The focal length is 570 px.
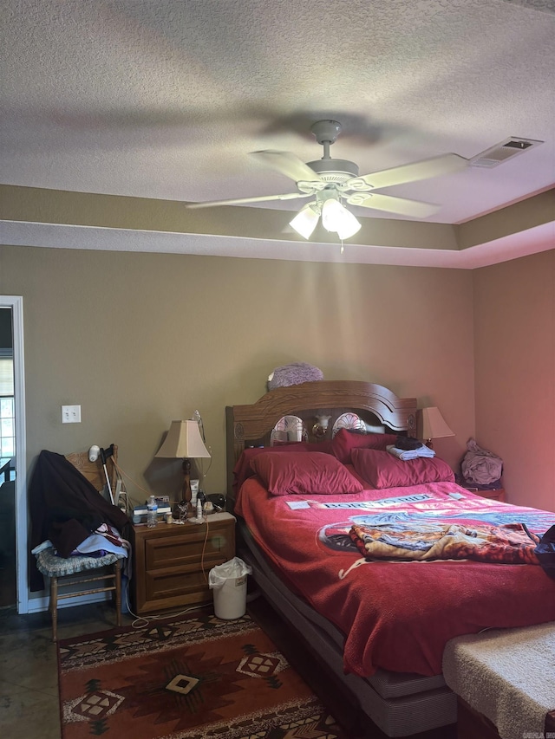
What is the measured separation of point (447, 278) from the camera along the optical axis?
4828mm

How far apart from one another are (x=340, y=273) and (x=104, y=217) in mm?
1909

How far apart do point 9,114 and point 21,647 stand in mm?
2682

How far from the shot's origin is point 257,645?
120 inches

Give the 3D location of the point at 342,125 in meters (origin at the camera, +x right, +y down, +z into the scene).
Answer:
(0.28, -1.05, 2.46)

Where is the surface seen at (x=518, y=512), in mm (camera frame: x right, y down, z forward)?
(1372, 816, 3275)

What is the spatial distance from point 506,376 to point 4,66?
3.93m

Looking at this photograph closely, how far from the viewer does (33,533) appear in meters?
3.44

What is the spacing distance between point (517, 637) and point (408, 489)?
1770 millimetres

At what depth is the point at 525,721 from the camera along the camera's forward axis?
1675mm

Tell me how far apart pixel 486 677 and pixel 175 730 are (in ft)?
4.30

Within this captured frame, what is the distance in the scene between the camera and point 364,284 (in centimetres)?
454

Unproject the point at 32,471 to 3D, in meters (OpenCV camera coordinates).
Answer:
(-1.54, 0.64, 3.62)

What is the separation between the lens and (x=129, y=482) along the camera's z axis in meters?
3.85

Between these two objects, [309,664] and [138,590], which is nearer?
[309,664]

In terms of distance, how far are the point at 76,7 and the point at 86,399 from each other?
2.56 metres

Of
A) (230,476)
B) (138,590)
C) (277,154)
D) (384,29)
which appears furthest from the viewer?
(230,476)

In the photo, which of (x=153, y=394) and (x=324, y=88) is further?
(x=153, y=394)

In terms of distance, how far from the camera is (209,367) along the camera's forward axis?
4.09 metres

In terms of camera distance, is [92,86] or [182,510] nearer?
[92,86]

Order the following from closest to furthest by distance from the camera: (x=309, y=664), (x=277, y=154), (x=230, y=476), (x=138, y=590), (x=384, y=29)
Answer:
(x=384, y=29) < (x=277, y=154) < (x=309, y=664) < (x=138, y=590) < (x=230, y=476)

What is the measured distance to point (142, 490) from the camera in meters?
3.88

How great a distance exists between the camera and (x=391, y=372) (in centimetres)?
463
